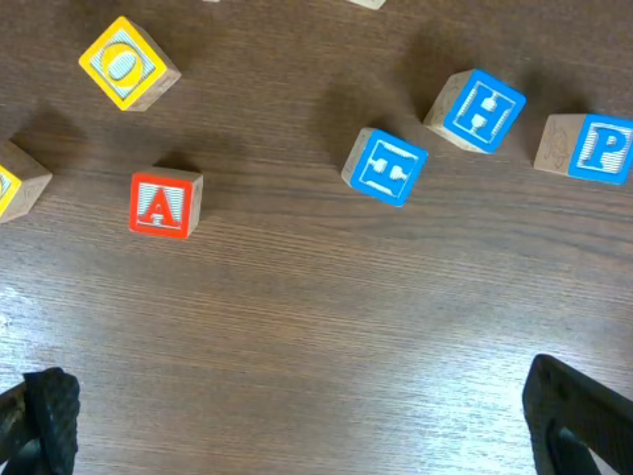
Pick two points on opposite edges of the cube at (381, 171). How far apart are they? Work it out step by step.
Real size ≈ 3.0 cm
Endpoints: (370, 196), (396, 138)
Size in pixels = √((396 - 370)² + (196 - 138)²) = 64 px
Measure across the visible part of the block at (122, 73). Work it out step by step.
Real size ≈ 3.3 cm
Endpoints: (105, 91), (154, 42)
Size in pixels = √((154 - 105)² + (91 - 42)²) = 69 px
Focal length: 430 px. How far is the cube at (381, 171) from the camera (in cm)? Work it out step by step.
Depth = focal length × real size / size in pixels = 430 × 3.0 / 64 = 20.2 cm
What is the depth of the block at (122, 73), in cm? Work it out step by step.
Depth = focal length × real size / size in pixels = 430 × 3.3 / 69 = 20.6 cm
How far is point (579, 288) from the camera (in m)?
0.26
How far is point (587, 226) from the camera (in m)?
0.25
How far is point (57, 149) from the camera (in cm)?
23.5
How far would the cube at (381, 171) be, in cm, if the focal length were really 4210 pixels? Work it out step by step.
Depth = focal length × real size / size in pixels = 4210 × 3.0 / 64 = 197.3 cm
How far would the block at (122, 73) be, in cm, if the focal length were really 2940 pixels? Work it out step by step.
Depth = focal length × real size / size in pixels = 2940 × 3.3 / 69 = 140.6 cm
